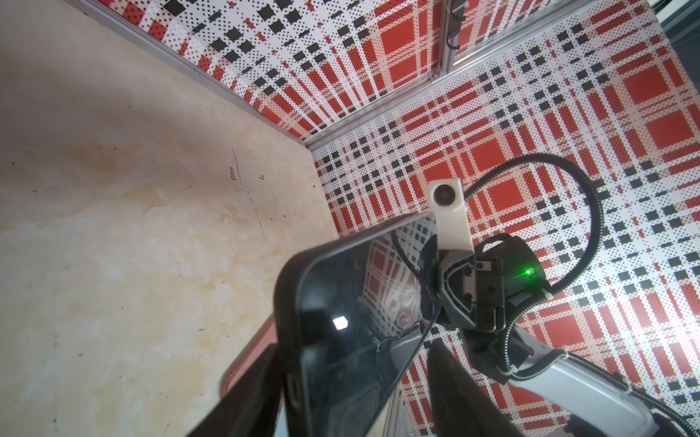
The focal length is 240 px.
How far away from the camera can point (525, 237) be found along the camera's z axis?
2.159 ft

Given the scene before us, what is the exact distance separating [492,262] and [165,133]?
39.7 cm

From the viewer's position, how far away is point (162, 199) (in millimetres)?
267

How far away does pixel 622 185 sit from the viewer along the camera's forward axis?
0.604 metres

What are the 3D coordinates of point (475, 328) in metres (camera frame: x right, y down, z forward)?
(0.106, 0.093, 0.218)

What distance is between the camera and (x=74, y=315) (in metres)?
0.176

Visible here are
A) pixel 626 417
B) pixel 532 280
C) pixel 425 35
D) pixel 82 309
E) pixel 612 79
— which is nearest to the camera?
pixel 82 309

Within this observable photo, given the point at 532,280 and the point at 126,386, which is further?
the point at 532,280

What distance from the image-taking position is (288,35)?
1.501 ft

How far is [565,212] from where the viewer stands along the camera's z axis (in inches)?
24.99

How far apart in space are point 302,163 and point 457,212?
50.3cm

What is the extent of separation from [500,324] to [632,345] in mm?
685

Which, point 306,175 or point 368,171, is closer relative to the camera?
point 306,175

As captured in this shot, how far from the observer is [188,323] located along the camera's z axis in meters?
0.246

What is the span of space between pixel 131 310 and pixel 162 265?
46 mm

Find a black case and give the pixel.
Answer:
[288, 288]

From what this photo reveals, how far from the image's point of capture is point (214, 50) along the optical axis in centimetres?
43.6

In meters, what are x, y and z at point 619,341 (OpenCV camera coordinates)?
(0.650, 0.290, 0.605)
